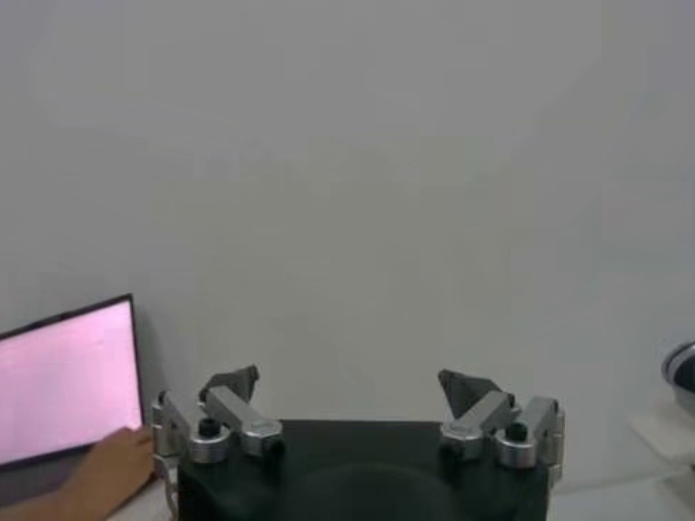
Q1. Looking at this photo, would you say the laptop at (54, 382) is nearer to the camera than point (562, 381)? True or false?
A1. False.

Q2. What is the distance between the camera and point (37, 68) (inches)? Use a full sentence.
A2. Point (37, 68) appears at a camera distance of 32 inches.

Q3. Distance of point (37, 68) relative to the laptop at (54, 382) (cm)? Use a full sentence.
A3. As the crow flies, the laptop at (54, 382) to point (37, 68) is 57 centimetres.

